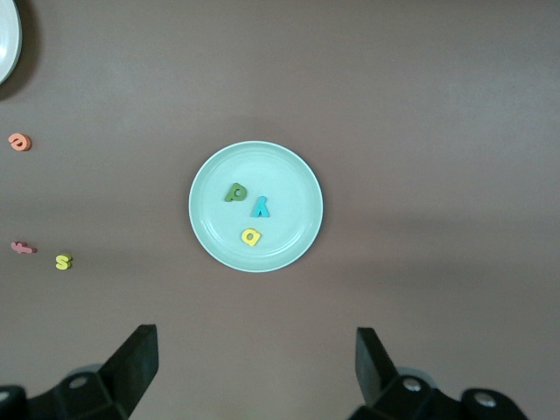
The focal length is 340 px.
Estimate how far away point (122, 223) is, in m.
0.536
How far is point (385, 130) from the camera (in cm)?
49.9
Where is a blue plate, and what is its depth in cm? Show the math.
Location: (271, 172)
Edge pixels: (189, 206), (322, 206)
Size in the image = 322 - 189 = 133 px
True size ≈ 19.7 cm
Distance = focal length * true size / size in the image = 340 * 19.7 / 133 = 50.4 cm
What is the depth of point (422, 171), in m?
0.509
